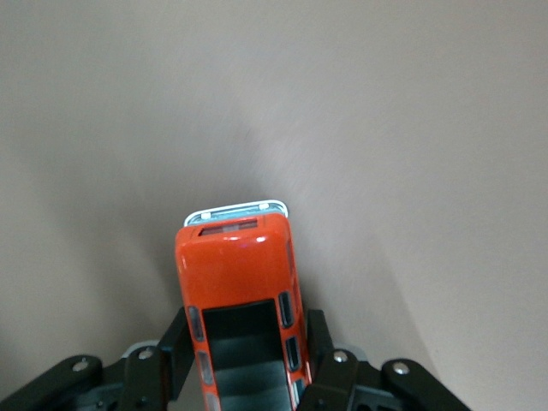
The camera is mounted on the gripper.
Operator: please estimate depth for the bus near (239, 290)
[meters] Roughly is fine.
Robot: 0.12 m
Operator: Between the bus near (239, 290) and the point at (259, 244), what's the distance (meters)? Roughly is fine.
Robot: 0.02 m
Operator: What's the 3D distance the point at (175, 376) to the point at (68, 293) (meters)? Roughly is fine.
Robot: 0.09 m
Operator: If I drew a straight line from the point at (211, 113) to the point at (427, 104), how long would it be (meters)? Roughly is fine.
Robot: 0.12 m
Operator: Range to the point at (68, 293) (meters)? Roughly is fine.
Robot: 0.18 m
Operator: What depth would a depth sensor at the camera report for the point at (206, 219) (meters)? Roughly is fine.
Robot: 0.14 m
Operator: Guess how far the point at (175, 376) is from the lens. [meters] Roughly is fine.
Robot: 0.12 m
Operator: In terms of depth, which comes first from the camera: the point at (259, 244) or the point at (211, 113)?
Robot: The point at (259, 244)
